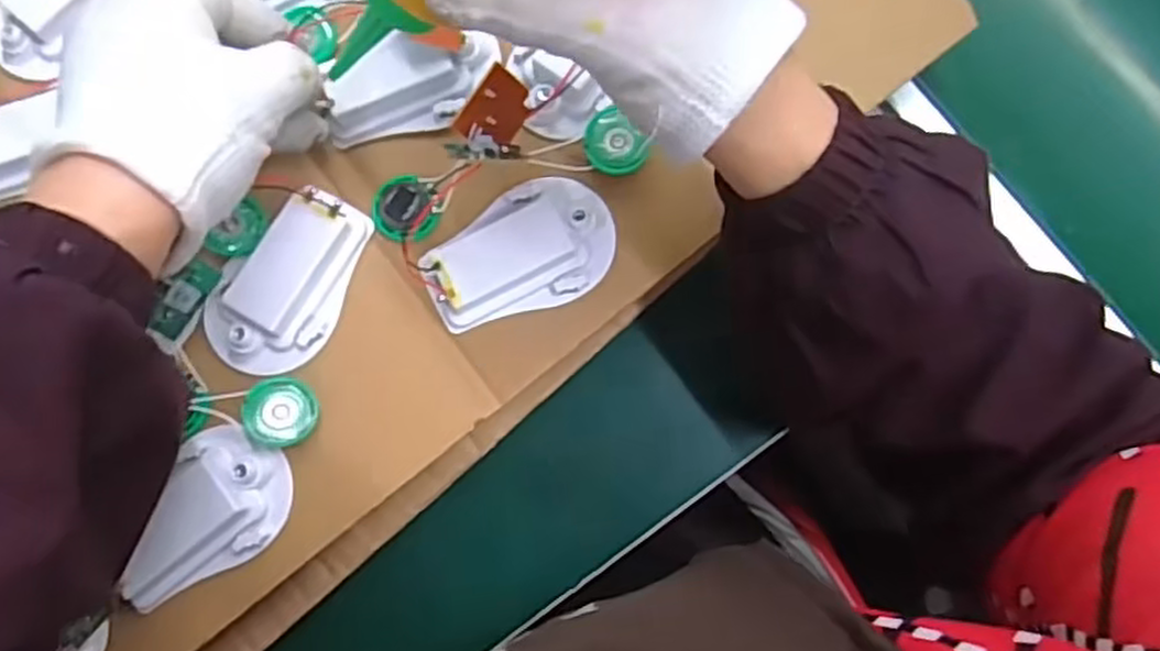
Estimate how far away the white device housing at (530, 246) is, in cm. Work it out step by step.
Edge pixels: (431, 298), (610, 209)
Physical size ≈ 8.2 cm
Size in the image = √((610 − 431)² + (298 − 209)²) = 200 px
Focal length ≈ 810 px
Distance from the camera = focal length × physical size ÷ size in the image = 810 × 8.2 ÷ 200 = 33.2 cm
